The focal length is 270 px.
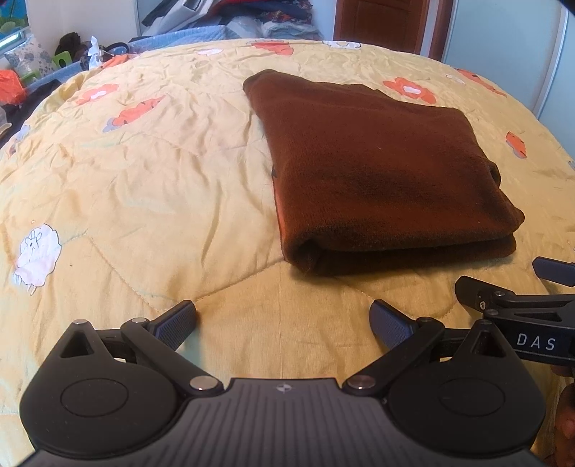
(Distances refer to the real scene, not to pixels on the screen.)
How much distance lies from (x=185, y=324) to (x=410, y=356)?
0.344ft

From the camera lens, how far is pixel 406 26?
1736mm

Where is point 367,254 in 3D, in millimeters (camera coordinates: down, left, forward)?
(10, -51, 159)

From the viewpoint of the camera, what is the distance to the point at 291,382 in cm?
6.1

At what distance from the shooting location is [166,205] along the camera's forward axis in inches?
7.54

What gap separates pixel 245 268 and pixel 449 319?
0.13 m

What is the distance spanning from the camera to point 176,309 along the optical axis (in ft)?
0.40

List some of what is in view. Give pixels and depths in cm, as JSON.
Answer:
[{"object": "brown knit garment", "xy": [381, 172], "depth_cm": 16.1}, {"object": "yellow quilt", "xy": [143, 187], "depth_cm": 20.4}]

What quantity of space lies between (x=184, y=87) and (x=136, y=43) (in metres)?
0.78

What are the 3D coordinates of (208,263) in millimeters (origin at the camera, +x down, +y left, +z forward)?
(15, 47, 164)

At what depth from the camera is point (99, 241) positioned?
169mm

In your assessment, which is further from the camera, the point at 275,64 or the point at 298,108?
the point at 275,64

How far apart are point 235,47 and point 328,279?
0.61 m

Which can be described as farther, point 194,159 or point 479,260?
point 194,159

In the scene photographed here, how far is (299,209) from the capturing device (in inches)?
5.75

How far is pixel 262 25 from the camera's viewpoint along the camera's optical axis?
1.49 m

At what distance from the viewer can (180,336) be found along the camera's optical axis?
0.12 metres
